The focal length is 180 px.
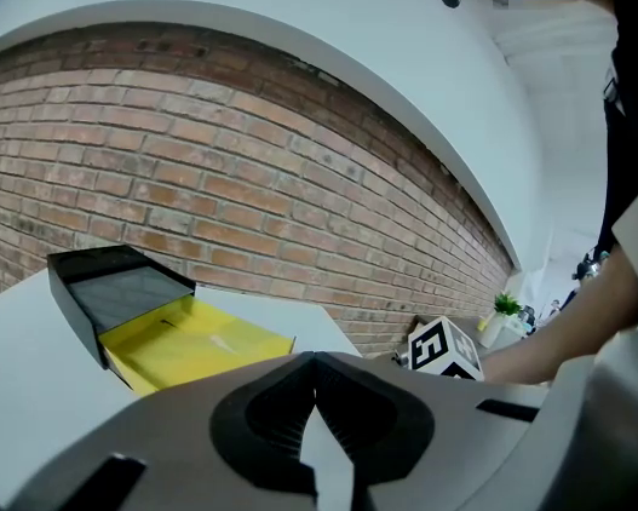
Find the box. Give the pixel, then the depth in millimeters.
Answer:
[165,319], 262 millimeters

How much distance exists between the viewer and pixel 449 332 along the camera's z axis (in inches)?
6.26

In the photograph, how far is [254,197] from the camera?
17.83 inches

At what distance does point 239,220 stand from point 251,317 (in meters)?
0.250

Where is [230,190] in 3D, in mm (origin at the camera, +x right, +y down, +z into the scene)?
(-223, -167, 425)

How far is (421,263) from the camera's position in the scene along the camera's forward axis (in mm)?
790

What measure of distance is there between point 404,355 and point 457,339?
7.0 cm

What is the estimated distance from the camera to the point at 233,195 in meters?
0.430

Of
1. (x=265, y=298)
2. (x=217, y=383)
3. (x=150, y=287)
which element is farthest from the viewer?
(x=265, y=298)

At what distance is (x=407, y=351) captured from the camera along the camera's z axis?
0.201m

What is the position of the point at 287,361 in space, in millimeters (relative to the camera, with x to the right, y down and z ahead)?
(-17, 59, 91)

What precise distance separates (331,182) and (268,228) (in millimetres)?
229

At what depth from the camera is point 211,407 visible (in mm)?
47

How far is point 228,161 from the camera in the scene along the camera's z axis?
40.4 cm

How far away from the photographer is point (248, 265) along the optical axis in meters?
0.489

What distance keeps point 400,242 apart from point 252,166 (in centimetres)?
58.7

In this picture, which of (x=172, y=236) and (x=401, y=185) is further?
(x=401, y=185)

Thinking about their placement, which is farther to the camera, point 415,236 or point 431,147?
point 415,236
